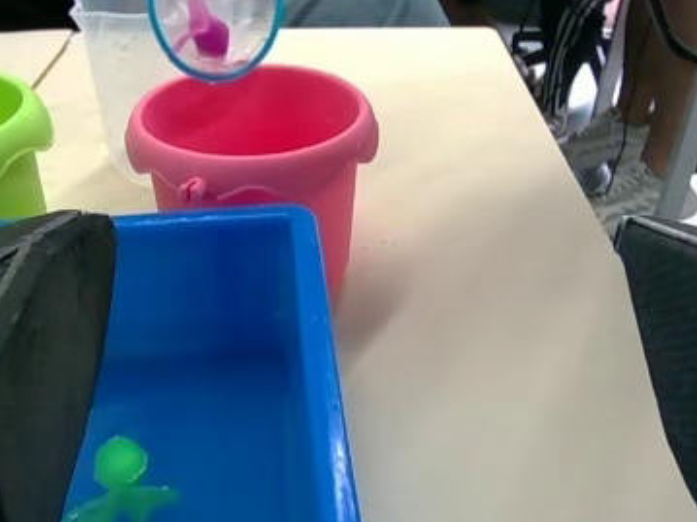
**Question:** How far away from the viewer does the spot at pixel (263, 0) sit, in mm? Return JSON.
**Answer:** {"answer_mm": 342}

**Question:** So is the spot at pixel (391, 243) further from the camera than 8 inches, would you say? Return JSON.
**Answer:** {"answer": true}

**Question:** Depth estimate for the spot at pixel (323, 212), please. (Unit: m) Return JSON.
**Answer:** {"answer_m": 0.32}

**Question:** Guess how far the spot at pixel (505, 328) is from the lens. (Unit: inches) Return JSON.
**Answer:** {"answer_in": 14}

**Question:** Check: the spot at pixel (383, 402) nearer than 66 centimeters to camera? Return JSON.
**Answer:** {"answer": true}

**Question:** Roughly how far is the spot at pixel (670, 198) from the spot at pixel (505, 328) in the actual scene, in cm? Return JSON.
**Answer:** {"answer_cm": 117}

